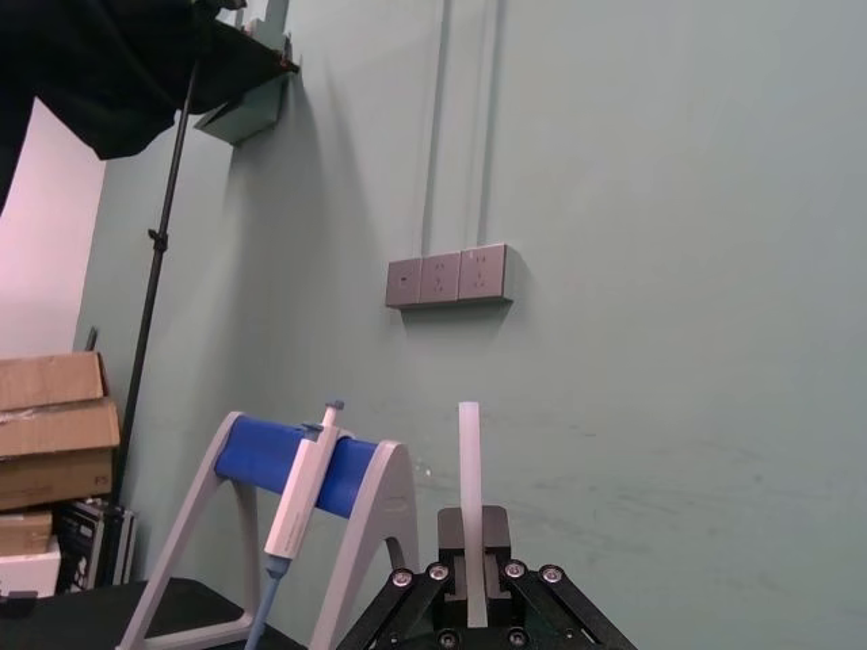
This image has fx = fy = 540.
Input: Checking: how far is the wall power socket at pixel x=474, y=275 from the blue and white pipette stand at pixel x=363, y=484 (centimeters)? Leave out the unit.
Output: 48.7
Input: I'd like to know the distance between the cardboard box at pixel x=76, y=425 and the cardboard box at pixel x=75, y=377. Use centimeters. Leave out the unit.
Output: 15.4
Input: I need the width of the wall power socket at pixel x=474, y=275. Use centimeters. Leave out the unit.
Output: 8.9
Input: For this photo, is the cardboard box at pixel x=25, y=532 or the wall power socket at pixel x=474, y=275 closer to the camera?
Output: wall power socket
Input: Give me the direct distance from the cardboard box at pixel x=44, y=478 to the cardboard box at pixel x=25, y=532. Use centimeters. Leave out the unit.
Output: 16.8
